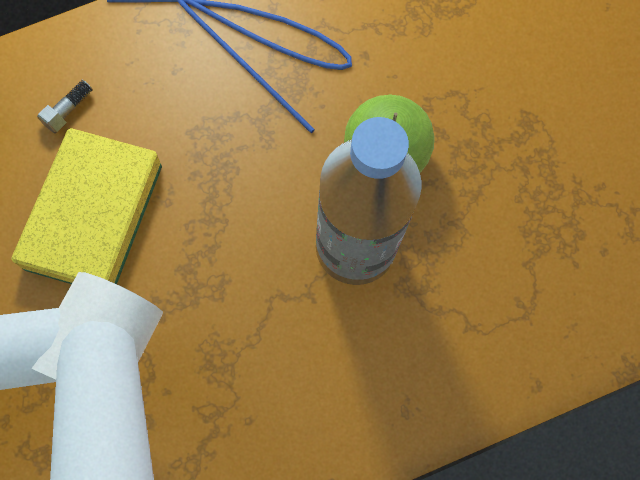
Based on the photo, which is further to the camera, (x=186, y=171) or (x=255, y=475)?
(x=186, y=171)

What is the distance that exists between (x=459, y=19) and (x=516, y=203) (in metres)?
0.169

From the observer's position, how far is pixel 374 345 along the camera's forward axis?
0.533 m

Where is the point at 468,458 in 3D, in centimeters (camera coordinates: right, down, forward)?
(10.0, 14.7, 49.9)

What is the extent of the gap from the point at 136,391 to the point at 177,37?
347 millimetres

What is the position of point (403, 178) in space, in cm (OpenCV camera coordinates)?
(4.7, -3.4, 41.4)

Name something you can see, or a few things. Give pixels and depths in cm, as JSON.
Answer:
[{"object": "bottle", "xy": [366, 202], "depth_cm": 41.5}]

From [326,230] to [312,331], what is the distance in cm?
9.7

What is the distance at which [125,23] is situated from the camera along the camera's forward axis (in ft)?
2.009

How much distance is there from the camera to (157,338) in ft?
1.740

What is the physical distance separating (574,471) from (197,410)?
26.0 centimetres

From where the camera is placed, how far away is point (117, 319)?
0.411m

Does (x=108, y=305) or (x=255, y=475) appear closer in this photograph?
(x=108, y=305)

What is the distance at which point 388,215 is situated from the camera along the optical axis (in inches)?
16.69

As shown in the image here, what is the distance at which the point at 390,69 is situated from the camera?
605 mm

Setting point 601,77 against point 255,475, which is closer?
point 255,475

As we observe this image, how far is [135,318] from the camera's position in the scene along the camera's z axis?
417mm

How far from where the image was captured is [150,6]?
0.618m
